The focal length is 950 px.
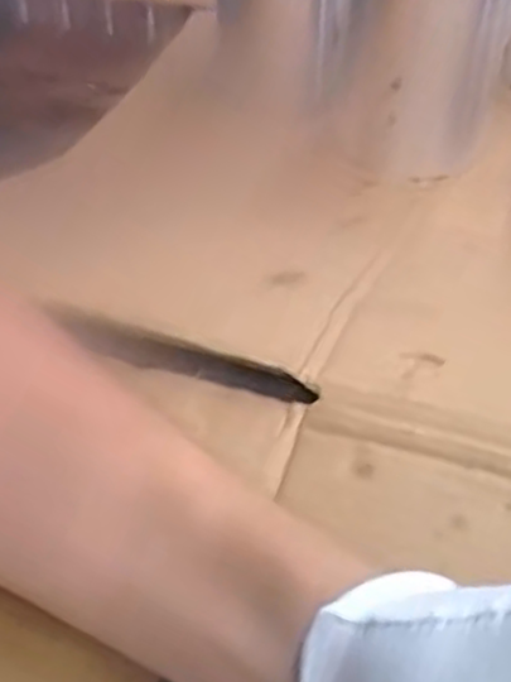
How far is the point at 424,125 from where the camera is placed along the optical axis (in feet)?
1.696

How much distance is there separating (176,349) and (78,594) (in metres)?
0.121

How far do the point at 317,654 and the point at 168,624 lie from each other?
1.88 inches

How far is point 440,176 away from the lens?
54.4 cm

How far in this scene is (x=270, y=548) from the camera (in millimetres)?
211

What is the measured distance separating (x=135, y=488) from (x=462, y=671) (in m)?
0.096

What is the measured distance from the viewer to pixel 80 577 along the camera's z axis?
0.233 metres

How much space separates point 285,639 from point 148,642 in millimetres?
43

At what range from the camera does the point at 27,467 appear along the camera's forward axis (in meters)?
0.237

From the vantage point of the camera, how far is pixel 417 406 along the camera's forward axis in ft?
1.034

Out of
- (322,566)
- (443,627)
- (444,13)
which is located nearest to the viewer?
(443,627)

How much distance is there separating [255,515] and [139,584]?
3.2 cm

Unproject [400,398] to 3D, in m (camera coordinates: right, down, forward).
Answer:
(0.049, 0.020, 0.318)

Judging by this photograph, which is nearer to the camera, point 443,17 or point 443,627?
point 443,627

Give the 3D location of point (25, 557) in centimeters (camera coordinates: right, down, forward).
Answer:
(-5.9, 5.6, 24.3)

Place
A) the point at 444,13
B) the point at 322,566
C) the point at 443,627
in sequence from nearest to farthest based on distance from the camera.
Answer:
the point at 443,627 < the point at 322,566 < the point at 444,13

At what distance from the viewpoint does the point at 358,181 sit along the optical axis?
550 millimetres

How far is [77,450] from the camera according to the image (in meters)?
0.233

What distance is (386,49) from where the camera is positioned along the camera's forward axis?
0.509 meters

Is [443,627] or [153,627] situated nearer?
[443,627]

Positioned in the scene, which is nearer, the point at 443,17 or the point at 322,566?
the point at 322,566

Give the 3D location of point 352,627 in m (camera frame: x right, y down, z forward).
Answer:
(0.019, 0.056, 0.183)

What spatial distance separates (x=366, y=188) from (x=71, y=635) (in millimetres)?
347
